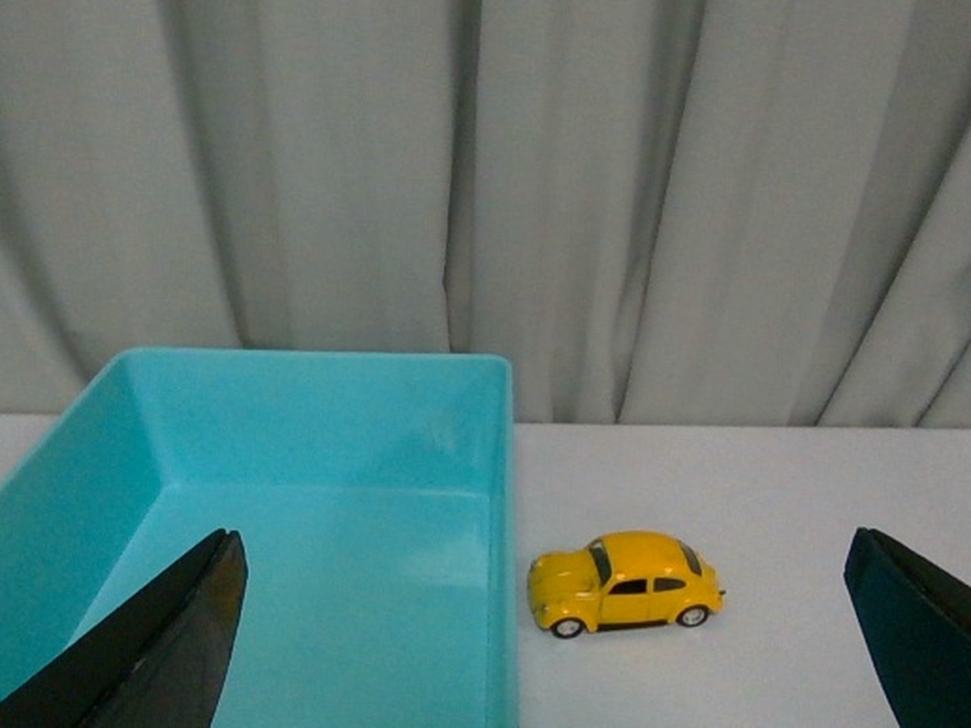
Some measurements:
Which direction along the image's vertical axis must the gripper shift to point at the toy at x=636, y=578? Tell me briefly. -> Down.
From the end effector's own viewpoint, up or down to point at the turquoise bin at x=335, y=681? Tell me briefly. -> Shift down, then it points at the turquoise bin at x=335, y=681.
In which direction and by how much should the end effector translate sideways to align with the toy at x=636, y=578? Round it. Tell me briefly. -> Maybe 8 cm right.
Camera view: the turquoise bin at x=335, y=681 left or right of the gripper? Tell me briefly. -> Left for the turquoise bin at x=335, y=681.
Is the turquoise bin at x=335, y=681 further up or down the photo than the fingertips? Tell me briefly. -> In the photo, the turquoise bin at x=335, y=681 appears further down.
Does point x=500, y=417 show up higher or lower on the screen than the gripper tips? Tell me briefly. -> Point x=500, y=417 is higher in the shot.
